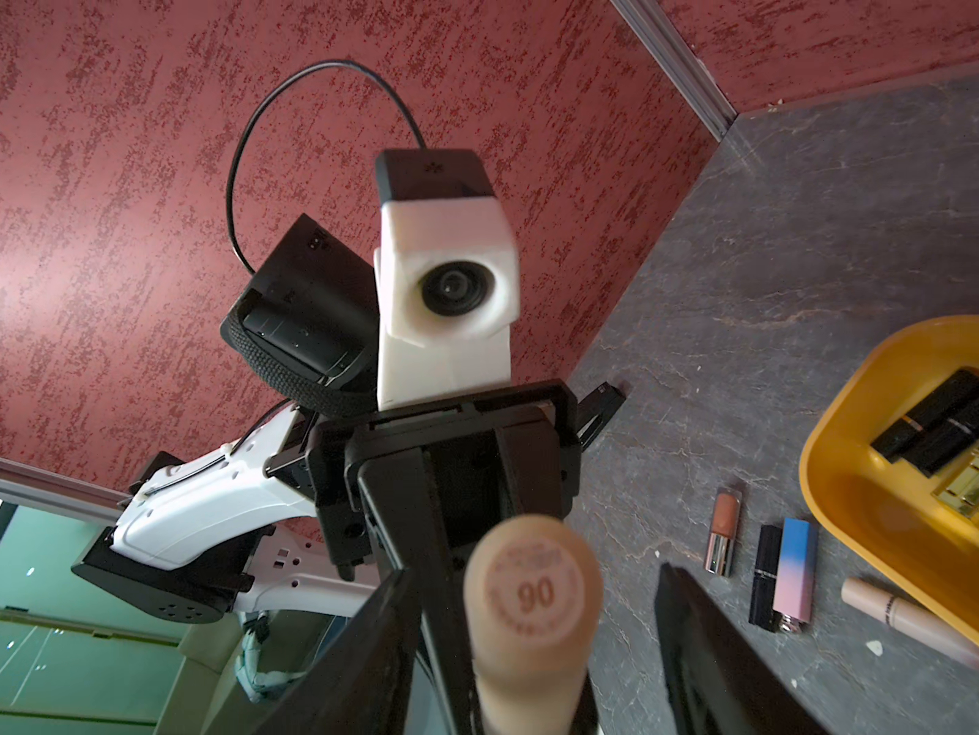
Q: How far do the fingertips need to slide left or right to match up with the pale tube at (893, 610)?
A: I'd say 9.4 inches to the right.
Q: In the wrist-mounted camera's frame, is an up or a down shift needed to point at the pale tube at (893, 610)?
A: Down, as the camera sees it.
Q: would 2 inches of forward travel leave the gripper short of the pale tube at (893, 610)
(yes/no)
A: Yes
